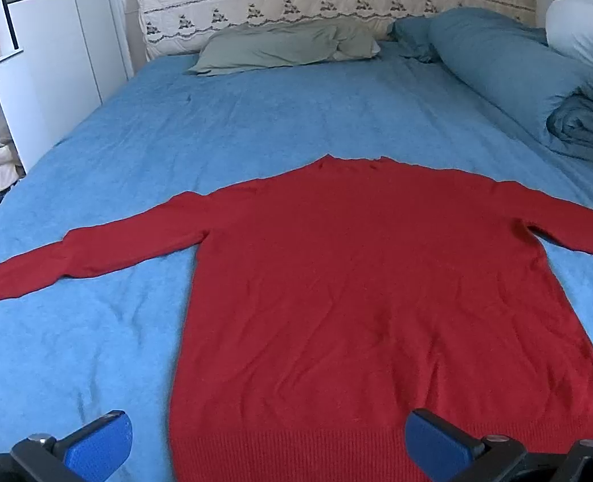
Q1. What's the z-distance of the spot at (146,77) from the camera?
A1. It's roughly 1464 mm from the lens.

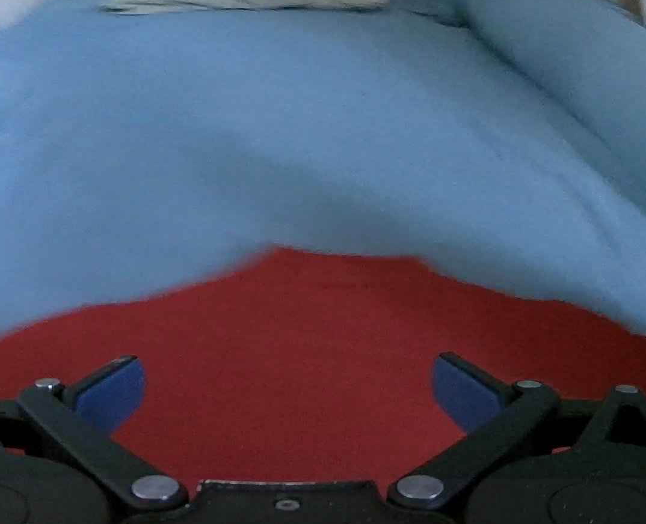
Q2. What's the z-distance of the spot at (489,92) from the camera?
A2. It's roughly 654 mm from the lens.

